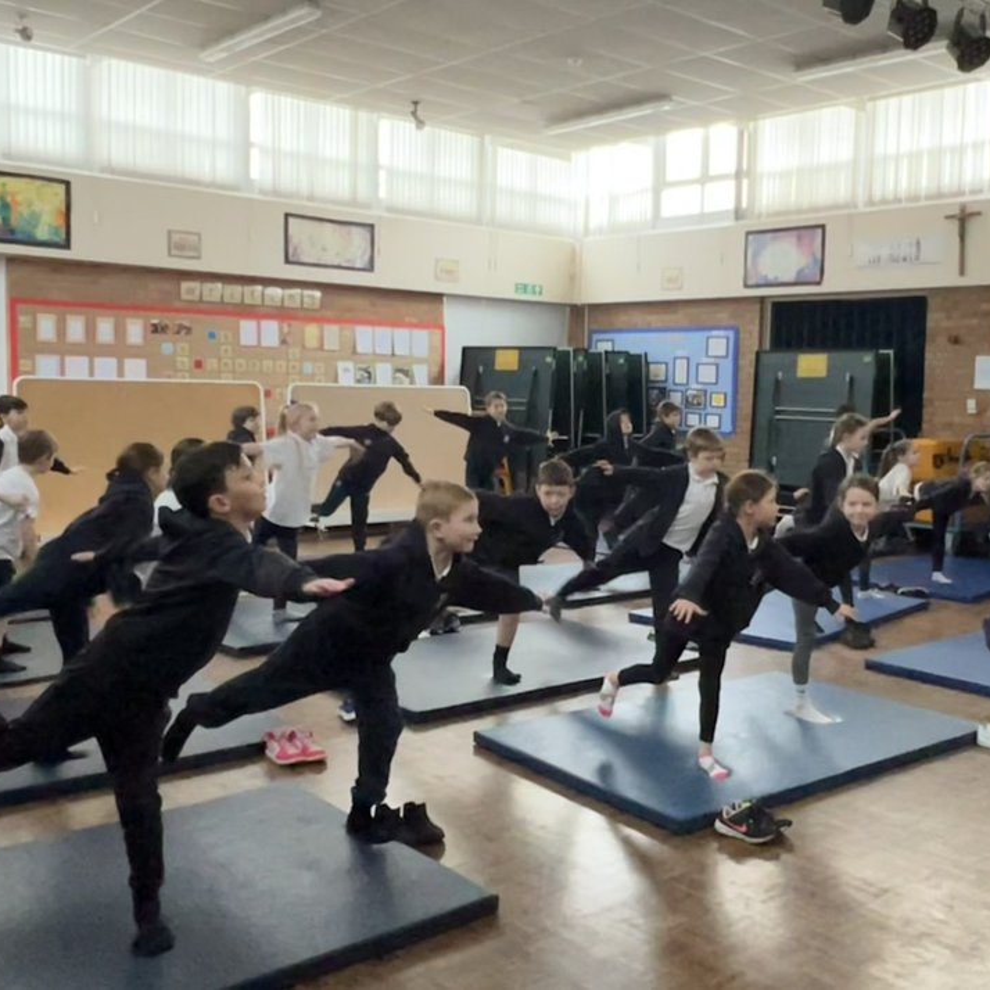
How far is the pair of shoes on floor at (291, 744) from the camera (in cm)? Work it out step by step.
Edges: (265, 756), (325, 750)
Actual span across the line of sight ≈ 26.3 cm
Span in the image = √((325 - 265)² + (756 - 750)²) = 60 px
Focal length ≈ 1180 px
Distance from the camera = focal length · actual span / span in the image = 1180 · 26.3 / 60 = 517.2 cm
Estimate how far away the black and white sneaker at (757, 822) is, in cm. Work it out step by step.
Edges: (717, 813), (785, 833)
Actual span across the line of sight ≈ 26.5 cm
Span in the image = √((785 - 717)² + (833 - 813)²) = 71 px
Distance from the camera = focal length · actual span / span in the image = 1180 · 26.5 / 71 = 440.4 cm
